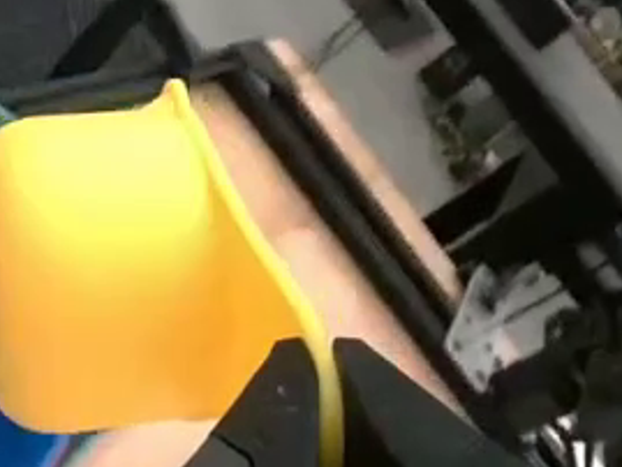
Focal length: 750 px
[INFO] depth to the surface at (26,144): 13.8 centimeters
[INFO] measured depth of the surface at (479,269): 76.2 centimeters
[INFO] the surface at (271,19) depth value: 311.0 centimeters
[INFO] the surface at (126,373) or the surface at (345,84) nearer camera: the surface at (126,373)
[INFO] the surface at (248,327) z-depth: 12.6 centimeters
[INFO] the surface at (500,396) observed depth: 61.9 centimeters
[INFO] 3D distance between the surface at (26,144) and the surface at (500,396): 54.5 centimeters
